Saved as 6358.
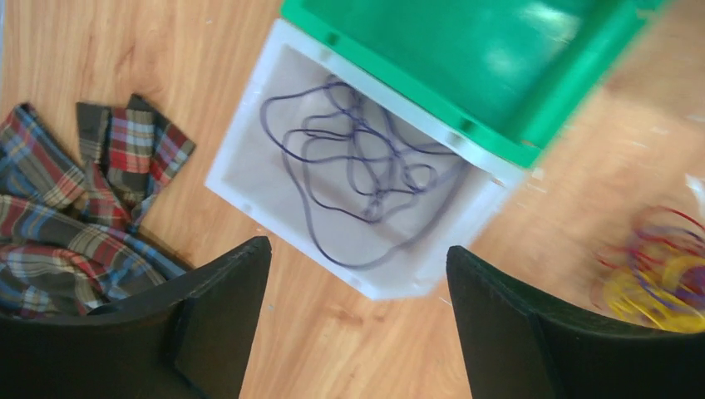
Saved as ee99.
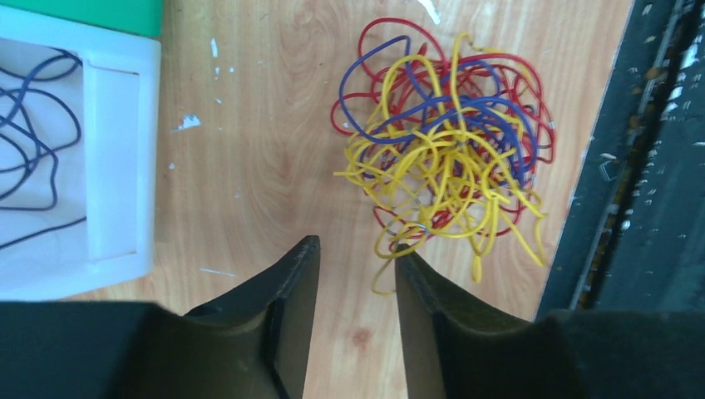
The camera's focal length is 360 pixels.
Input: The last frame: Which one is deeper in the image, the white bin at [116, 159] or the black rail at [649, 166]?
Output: The black rail
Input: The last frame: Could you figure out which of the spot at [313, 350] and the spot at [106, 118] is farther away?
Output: The spot at [313, 350]
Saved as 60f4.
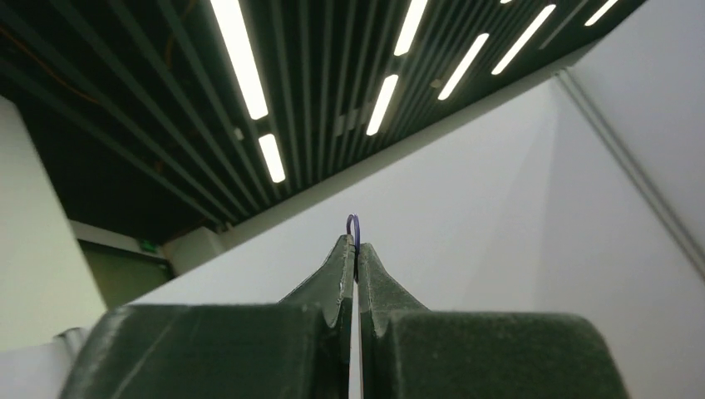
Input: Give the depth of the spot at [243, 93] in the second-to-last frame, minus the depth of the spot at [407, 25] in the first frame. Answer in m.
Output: -0.064 m
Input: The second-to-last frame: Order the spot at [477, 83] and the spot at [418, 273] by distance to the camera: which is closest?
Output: The spot at [418, 273]
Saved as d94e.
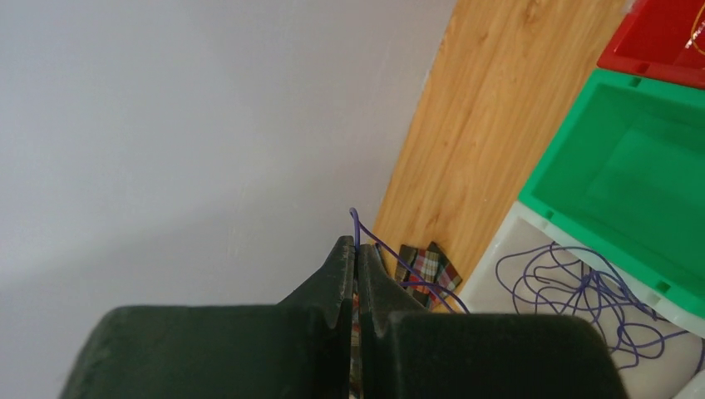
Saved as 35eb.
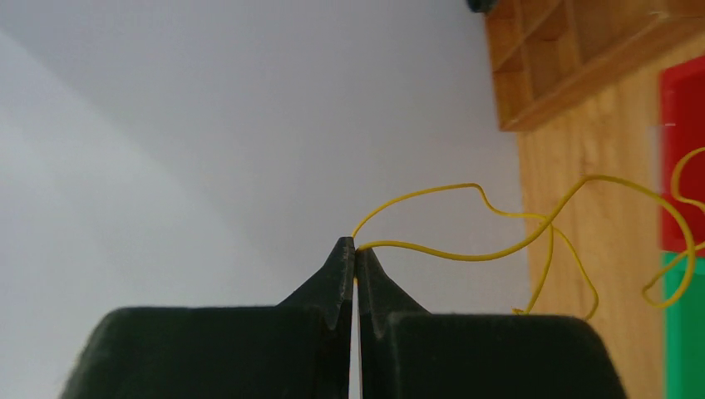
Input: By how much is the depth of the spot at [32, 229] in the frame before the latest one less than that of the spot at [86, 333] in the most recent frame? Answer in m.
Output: 0.080 m
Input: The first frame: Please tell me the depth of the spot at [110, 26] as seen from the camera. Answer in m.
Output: 0.313 m
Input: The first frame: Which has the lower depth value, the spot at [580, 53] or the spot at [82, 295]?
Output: The spot at [580, 53]
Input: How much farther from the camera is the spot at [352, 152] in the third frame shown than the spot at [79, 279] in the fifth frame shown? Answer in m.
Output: 3.330 m
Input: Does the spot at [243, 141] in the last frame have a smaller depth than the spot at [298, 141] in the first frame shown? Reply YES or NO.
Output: NO
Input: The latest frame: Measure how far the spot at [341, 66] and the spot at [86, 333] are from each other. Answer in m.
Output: 0.537 m
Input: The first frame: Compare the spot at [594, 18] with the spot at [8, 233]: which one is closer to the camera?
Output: The spot at [594, 18]
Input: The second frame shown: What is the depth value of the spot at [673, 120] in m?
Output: 0.201 m
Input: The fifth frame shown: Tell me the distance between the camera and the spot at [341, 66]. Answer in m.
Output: 0.549 m
